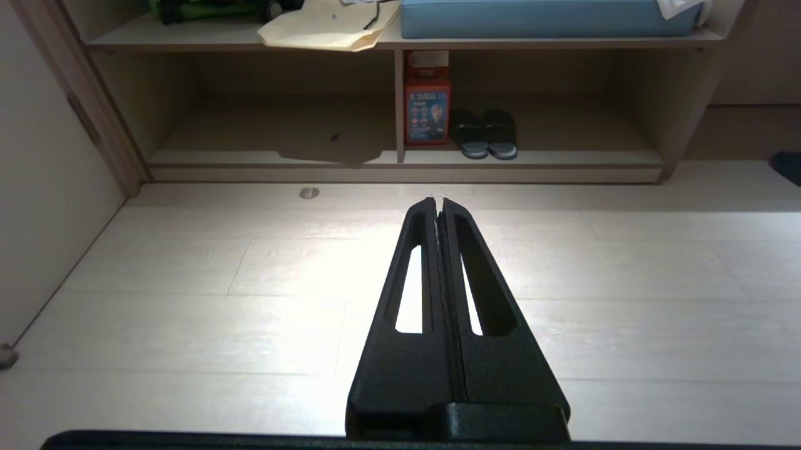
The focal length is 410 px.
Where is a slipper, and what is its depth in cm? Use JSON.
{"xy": [468, 132], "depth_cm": 128.5}
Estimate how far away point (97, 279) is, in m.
0.996
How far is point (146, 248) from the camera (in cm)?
107.3
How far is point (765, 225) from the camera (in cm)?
110.4
